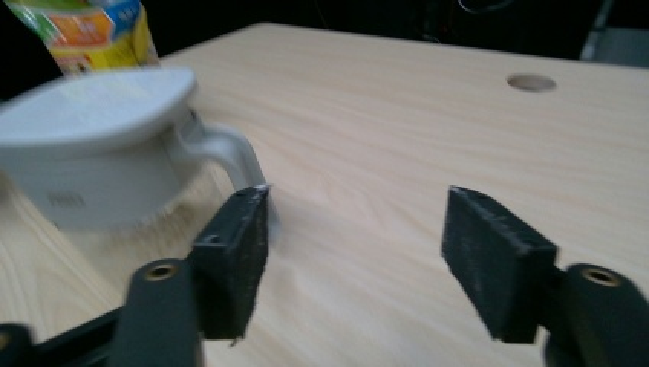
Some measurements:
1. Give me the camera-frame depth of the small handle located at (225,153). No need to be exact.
About 16 centimeters.
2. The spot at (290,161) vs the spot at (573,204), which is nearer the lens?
It's the spot at (573,204).
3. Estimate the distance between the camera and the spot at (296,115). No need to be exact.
37 centimeters from the camera.
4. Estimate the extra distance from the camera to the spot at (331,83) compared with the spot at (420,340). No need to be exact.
The spot at (331,83) is 26 centimeters farther back.
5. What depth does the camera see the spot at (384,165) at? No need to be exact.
It's 28 centimeters away.
